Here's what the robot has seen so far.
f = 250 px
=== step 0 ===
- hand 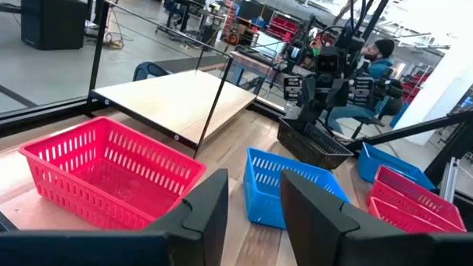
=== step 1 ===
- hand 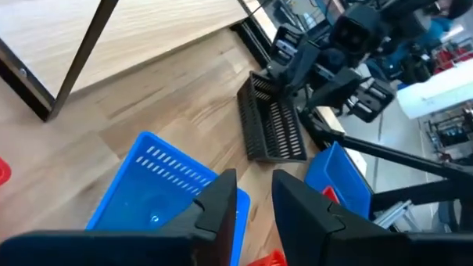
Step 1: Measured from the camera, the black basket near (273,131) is 498 mm away.
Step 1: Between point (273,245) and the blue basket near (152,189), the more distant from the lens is point (273,245).
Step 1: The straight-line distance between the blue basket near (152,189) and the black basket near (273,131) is 274 mm.
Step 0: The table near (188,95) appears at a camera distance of 542 mm.
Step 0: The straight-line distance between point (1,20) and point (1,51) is 980 mm.
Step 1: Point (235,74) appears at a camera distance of 494 mm.
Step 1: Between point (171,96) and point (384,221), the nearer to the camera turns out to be point (171,96).
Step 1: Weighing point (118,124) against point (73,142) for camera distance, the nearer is point (73,142).
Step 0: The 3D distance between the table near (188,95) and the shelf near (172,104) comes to 85 mm.
